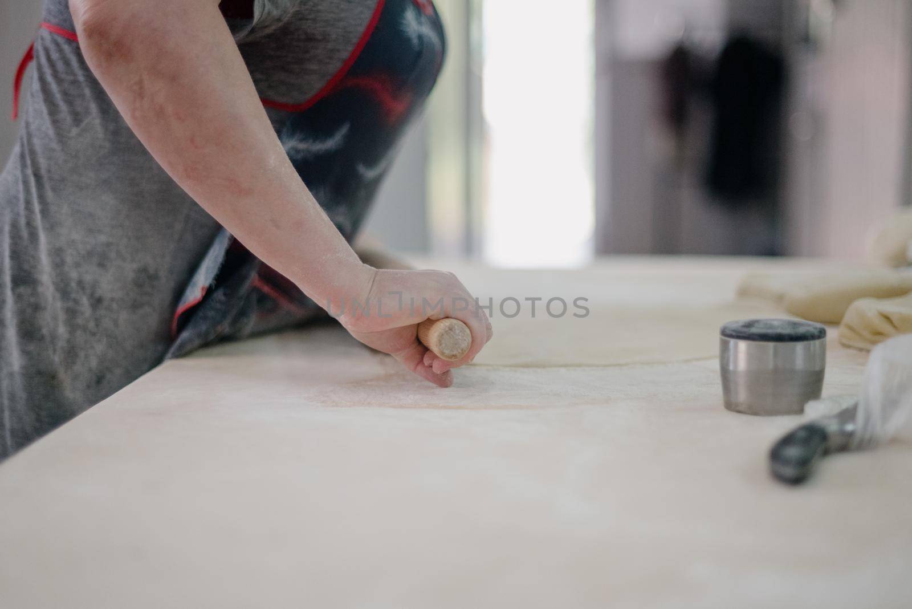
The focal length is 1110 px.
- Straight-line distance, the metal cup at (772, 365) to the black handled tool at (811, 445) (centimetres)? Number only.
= 11.3
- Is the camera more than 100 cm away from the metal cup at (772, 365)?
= no
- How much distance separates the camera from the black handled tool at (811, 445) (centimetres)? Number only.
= 70.4
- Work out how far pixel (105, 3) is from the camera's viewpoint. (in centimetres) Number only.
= 79.0
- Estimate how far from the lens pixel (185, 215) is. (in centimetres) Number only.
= 108.2
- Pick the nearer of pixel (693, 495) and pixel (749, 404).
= pixel (693, 495)
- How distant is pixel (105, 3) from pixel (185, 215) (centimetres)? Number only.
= 31.9
